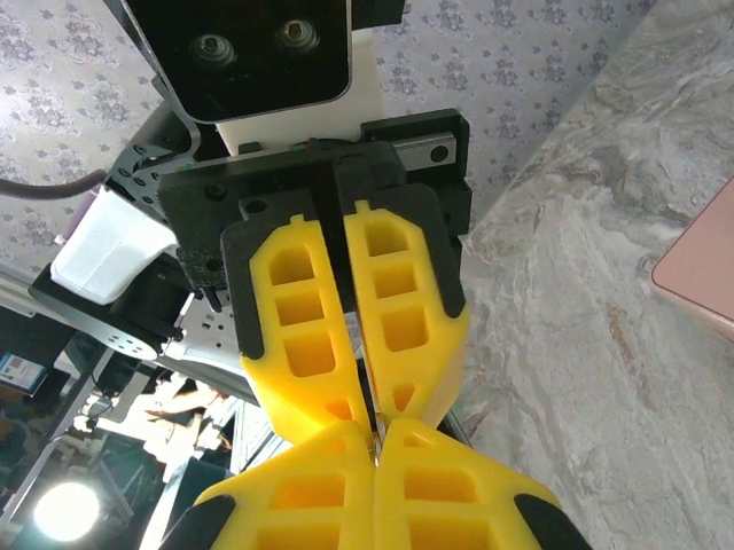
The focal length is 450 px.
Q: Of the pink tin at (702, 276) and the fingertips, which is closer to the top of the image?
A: The pink tin at (702, 276).
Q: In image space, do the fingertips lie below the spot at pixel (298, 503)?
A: No.
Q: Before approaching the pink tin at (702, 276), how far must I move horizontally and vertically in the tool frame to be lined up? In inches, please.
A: Right by 9.2 in; down by 2.6 in.
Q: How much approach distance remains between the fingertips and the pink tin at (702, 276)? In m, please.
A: Approximately 0.213 m.
